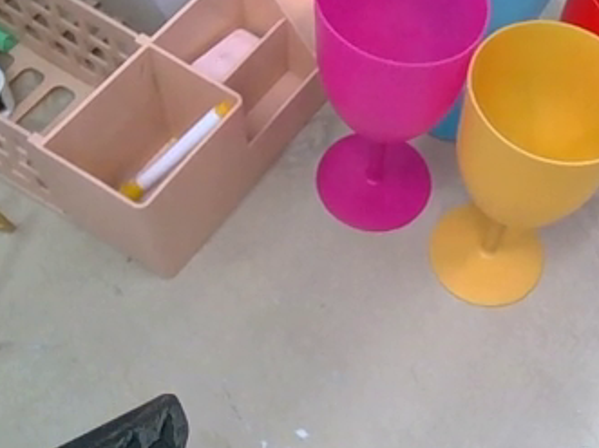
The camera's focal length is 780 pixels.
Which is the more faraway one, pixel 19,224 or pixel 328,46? Pixel 19,224 is the farther one.
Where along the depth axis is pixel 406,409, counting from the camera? That's 442 mm.
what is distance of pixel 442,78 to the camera The depth is 359 mm.
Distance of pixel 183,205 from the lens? Pixel 183,205 sits about 441 mm away.
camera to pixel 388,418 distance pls I'd say 440 mm.
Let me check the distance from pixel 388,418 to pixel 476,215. Looks like 145 mm.
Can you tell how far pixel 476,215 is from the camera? It's roughly 496 mm from the lens.
